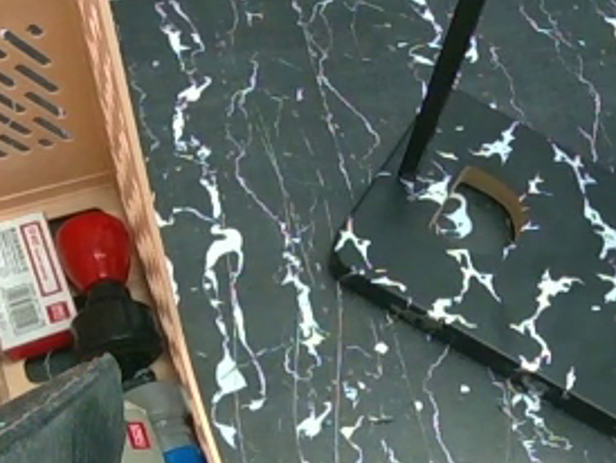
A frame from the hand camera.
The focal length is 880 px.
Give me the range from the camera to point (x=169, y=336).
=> 39 cm.
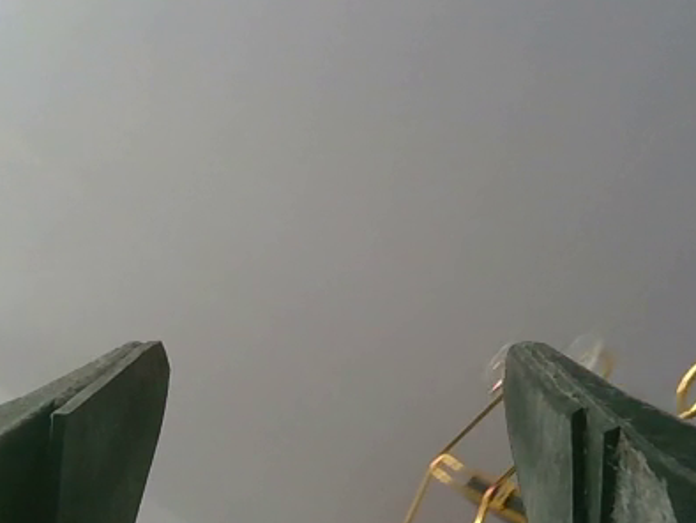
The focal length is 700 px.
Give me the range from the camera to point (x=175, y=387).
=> 95 cm.
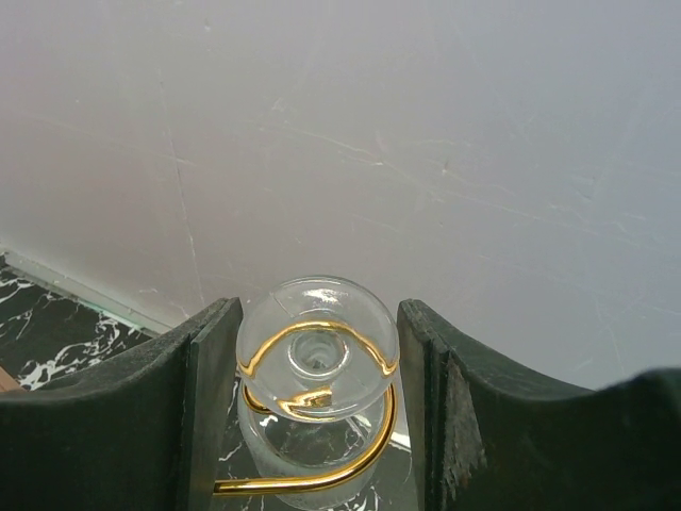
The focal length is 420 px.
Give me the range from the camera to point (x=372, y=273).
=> 32 cm.
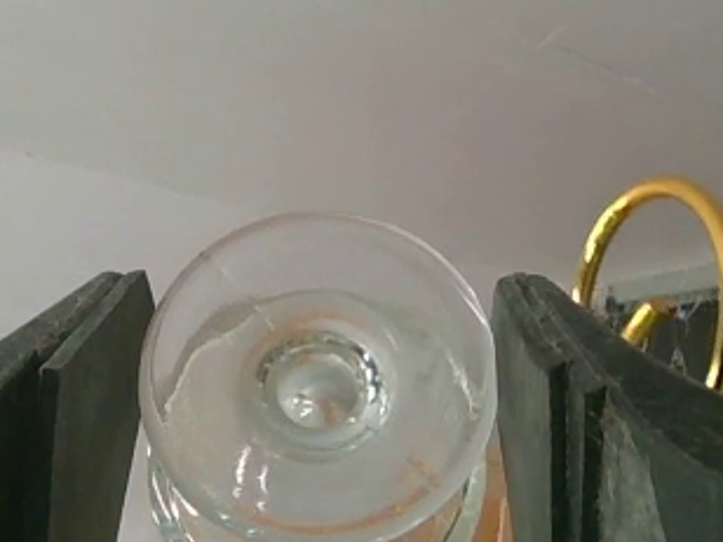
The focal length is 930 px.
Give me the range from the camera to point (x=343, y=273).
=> 15 cm.
